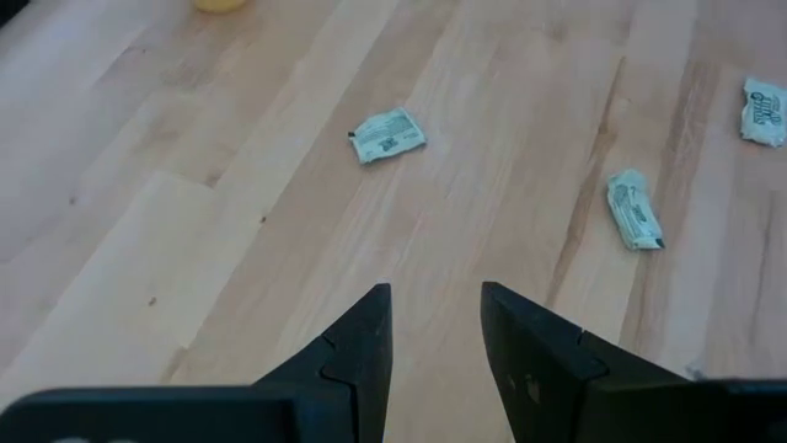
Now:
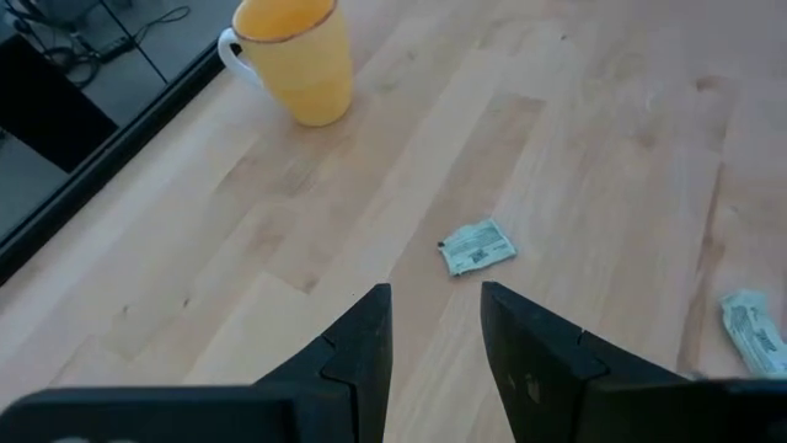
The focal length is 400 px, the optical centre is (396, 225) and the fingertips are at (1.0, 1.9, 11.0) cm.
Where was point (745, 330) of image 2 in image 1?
[624, 205]
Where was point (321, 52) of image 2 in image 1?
out of view
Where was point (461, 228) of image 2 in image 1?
[372, 117]
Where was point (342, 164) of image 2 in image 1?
[246, 54]
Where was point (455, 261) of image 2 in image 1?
[365, 149]
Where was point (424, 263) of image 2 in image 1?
[333, 154]
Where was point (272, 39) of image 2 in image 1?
out of view
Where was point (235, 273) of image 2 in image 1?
[127, 171]
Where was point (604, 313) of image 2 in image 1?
[504, 195]
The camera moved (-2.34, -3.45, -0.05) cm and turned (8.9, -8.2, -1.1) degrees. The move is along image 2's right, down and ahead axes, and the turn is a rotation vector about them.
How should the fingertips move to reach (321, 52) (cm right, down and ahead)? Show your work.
Match in image 1: out of view, so can't triangulate
Estimated depth ≈ 31.1 cm
Right of the camera ≈ -5.9 cm
Down from the camera ≈ -13.6 cm
From the fingertips = (right, down, depth) − fingertips = (-5.9, -13.6, 31.1) − (1.0, 1.9, 11.0) = (-6.9, -15.5, 20.1) cm
If I closed now, would that point be between the fingertips? no
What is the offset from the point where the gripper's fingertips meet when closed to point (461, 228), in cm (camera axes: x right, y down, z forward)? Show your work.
Match in image 1: (372, 117)
Lens distortion: small
Corrected for the turn = (372, 117) rotated by (-8.9, 8.2, 1.1) degrees = (431, 182)
Parallax in y = 182 − 228 = -46 px
Pixels from centre = 182 − 225 = -43 px
Depth = (focal length × move down − pixels from centre × move ahead) / parallax = (400 × (-3.45) − (-43) × (-0.05)) / (-46) = (-1380 − 2.15) / (-46) = -1382.15 / (-46) = 30.0 cm
Right of the camera = (x − centre x) × depth / focal length = (461 − 396) × 30.0 / 400 = 4.9 cm
Down from the camera = (y − centre y) × depth / focal length = (228 − 225) × 30.0 / 400 = 0.2 cm
From the fingertips = (right, down, depth) − fingertips = (4.9, 0.2, 30.0) − (1.0, 1.9, 11.0) = (3.9, -1.7, 19.0) cm
If I closed now, would that point be between the fingertips? no
